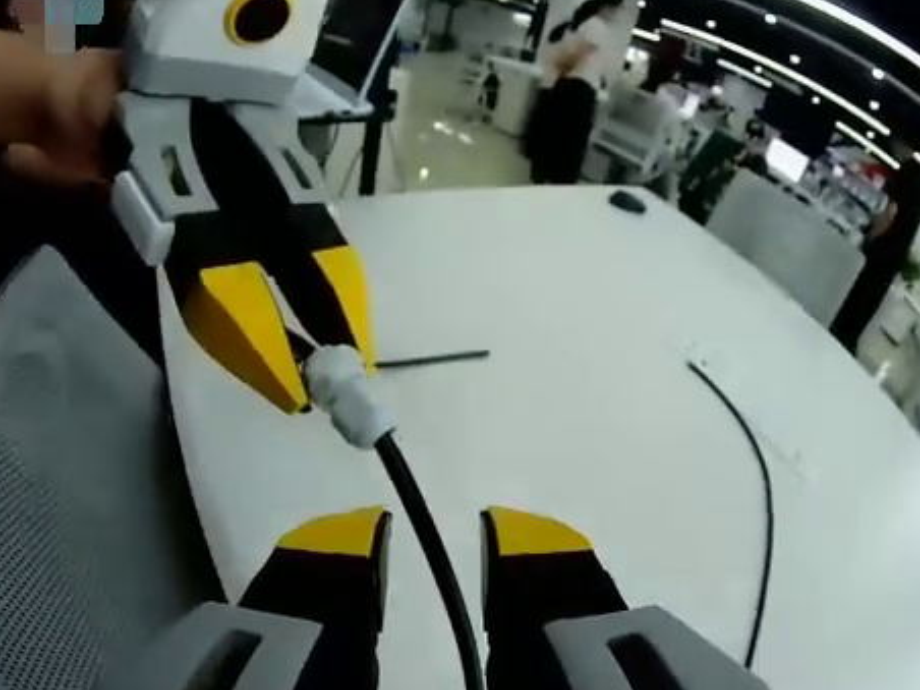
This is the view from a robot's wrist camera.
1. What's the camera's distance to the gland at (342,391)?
about 11.6 centimeters
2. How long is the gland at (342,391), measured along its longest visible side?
about 3.2 centimeters
